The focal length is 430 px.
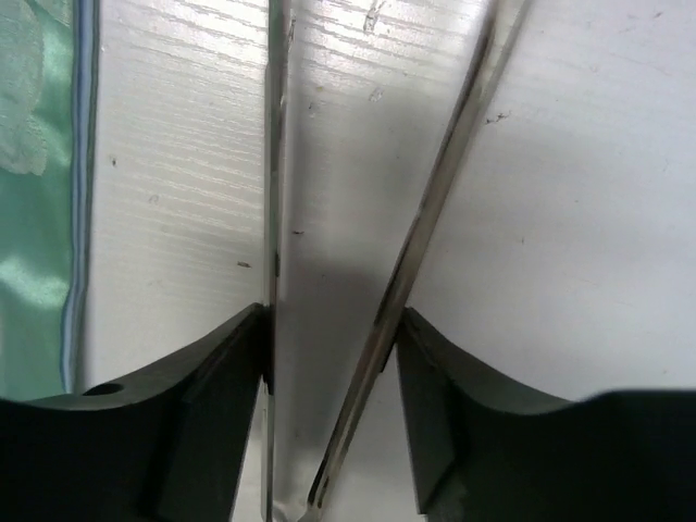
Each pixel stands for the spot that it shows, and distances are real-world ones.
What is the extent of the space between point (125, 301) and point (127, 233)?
26 mm

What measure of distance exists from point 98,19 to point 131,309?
0.294 ft

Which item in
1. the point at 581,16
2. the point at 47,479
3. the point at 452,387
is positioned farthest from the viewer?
the point at 581,16

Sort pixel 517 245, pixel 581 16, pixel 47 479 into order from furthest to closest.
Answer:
1. pixel 517 245
2. pixel 581 16
3. pixel 47 479

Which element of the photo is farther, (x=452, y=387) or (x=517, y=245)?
(x=517, y=245)

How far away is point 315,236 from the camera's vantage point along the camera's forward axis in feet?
0.46

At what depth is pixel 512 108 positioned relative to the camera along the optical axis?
125 millimetres

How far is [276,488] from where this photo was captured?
18.2 centimetres

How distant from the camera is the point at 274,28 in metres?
0.12

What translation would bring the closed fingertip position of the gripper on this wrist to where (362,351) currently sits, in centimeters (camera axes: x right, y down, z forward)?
(1.2, 1.4, 0.7)

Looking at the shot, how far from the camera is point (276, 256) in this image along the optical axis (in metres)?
0.14

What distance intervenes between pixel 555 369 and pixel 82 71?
18.3 cm

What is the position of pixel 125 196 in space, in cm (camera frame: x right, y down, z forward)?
(-7.1, -2.3, 13.4)

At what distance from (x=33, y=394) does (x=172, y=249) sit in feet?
0.27

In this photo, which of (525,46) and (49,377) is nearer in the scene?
(525,46)

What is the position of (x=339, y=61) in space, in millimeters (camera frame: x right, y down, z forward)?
(-2, -59, 121)

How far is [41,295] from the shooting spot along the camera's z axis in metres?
0.14

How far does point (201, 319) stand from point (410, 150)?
9.2 cm

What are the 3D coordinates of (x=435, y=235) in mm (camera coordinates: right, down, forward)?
(29, -10, 140)

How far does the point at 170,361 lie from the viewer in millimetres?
93

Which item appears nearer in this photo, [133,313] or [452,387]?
[452,387]

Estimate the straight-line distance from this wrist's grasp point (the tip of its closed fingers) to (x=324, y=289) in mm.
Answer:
9

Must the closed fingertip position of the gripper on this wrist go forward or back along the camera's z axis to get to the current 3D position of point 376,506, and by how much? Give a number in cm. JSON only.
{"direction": "forward", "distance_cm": 3.6}

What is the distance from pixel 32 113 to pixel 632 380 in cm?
22.2

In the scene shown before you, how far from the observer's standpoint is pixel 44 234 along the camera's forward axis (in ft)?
0.45

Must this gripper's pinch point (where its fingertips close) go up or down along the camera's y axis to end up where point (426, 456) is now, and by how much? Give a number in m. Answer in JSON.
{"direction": "down", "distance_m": 0.027}

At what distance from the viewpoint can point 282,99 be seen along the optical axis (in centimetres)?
12.4
